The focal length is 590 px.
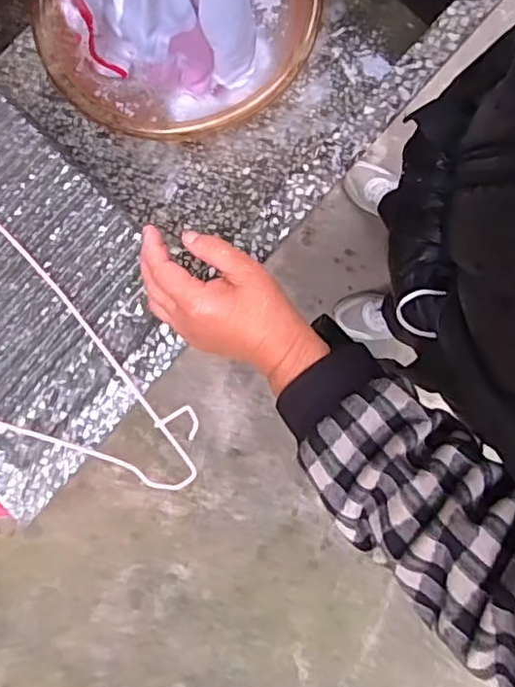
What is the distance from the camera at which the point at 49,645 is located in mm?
1415

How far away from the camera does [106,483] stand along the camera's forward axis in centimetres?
135.0

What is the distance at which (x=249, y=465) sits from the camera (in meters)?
1.360

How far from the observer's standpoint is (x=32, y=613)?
1.404 meters

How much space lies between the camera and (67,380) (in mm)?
504

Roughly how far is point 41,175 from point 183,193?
0.208 meters

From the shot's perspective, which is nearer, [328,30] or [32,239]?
[32,239]

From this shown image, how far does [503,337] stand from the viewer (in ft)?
0.930

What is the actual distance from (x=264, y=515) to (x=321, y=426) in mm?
1008

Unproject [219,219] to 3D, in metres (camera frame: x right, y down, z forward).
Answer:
(-0.047, -0.158, 0.687)

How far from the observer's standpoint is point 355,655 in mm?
1447

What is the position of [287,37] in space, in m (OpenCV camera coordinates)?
(0.034, -0.354, 0.611)

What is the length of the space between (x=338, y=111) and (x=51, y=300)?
39.8cm

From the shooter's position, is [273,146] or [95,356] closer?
[95,356]

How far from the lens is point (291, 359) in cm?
41.0

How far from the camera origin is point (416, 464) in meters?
0.378

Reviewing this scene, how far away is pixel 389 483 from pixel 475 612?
0.068 m

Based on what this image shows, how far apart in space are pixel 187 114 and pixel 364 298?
2.432 feet

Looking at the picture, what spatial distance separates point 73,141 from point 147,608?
1048 millimetres

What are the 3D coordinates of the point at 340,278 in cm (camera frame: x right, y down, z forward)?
(17.3, -16.6, 129.5)
